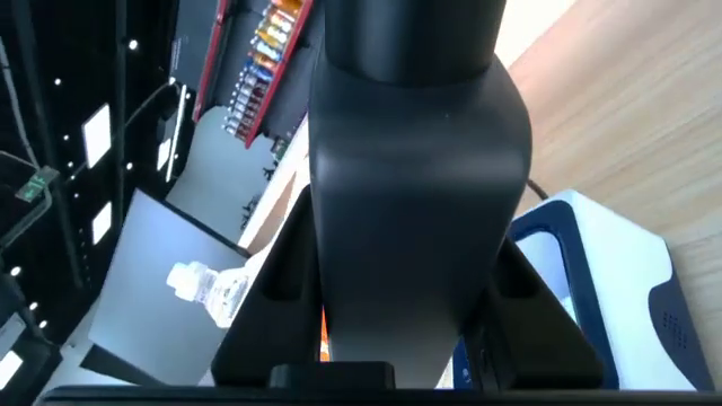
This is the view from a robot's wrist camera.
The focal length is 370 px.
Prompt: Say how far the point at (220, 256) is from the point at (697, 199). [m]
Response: 0.677

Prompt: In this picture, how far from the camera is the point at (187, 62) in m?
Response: 2.317

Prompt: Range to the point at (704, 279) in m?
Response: 0.173

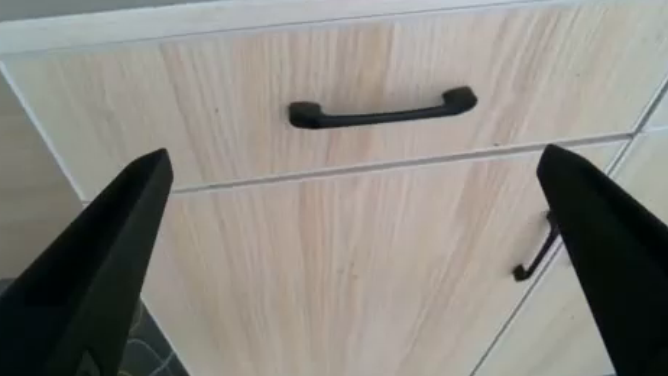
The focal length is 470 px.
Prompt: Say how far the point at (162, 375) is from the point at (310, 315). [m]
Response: 0.628

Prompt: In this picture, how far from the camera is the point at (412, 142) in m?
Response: 0.382

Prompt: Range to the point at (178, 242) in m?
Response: 0.420

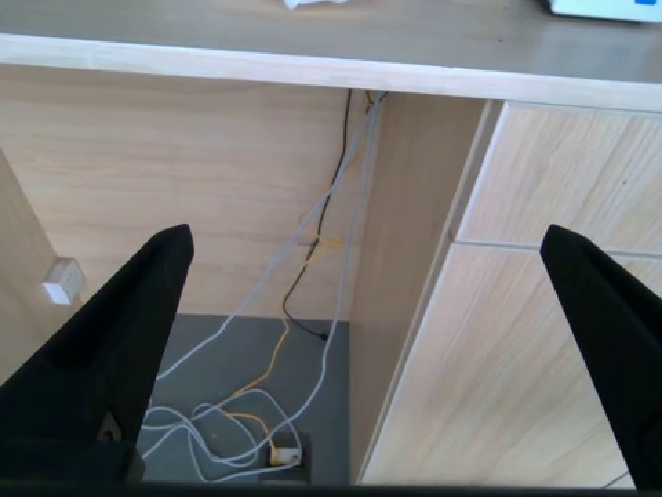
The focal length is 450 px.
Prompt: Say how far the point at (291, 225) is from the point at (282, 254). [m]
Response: 0.099

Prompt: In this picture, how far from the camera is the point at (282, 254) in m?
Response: 1.101

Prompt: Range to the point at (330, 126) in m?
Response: 0.852

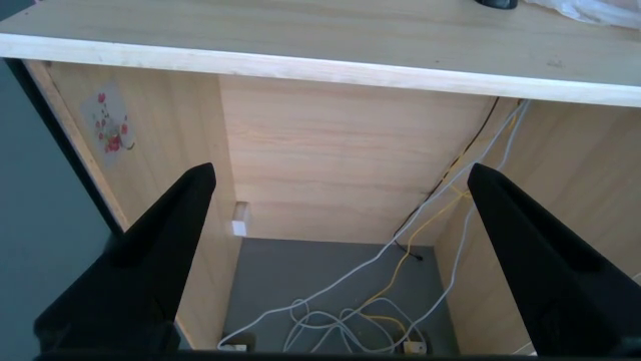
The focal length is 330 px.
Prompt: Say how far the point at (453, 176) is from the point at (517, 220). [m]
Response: 0.964

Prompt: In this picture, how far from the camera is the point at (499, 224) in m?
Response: 0.114

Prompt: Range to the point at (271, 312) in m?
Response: 1.085

